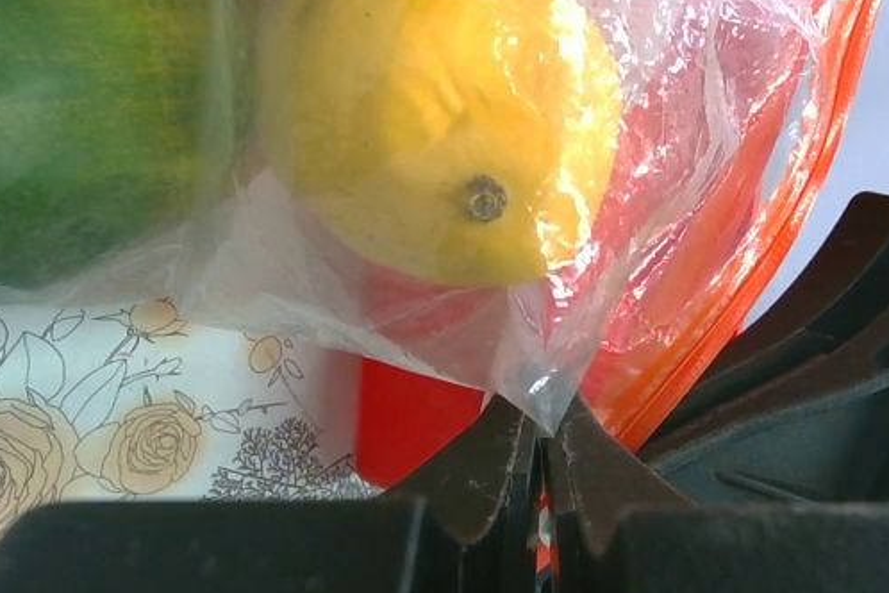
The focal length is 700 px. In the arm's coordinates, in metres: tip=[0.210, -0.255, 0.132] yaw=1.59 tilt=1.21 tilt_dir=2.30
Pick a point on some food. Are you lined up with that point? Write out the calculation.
Food: at (441, 99)
Where the gripper would land if lowered straight down: (541, 385)
Error right in the image: about -0.050 m
Error up in the image: about 0.056 m
Image right, in the arm's axes = (cos(yaw), sin(yaw)) = (cos(1.59), sin(1.59)) = (-0.019, 1.000)
Image up, in the arm's axes = (-sin(yaw), cos(yaw)) = (-1.000, -0.019)
Move = error right * image right + error up * image up = -0.050 * (-0.019, 1.000) + 0.056 * (-1.000, -0.019) = (-0.055, -0.051) m
Target = tip + move = (0.210, -0.255) + (-0.055, -0.051) = (0.155, -0.306) m
Distance to move = sqrt((-0.055)^2 + (-0.051)^2) = 0.075 m
Lined up (within 0.02 m)? 0.075 >= 0.02, so no
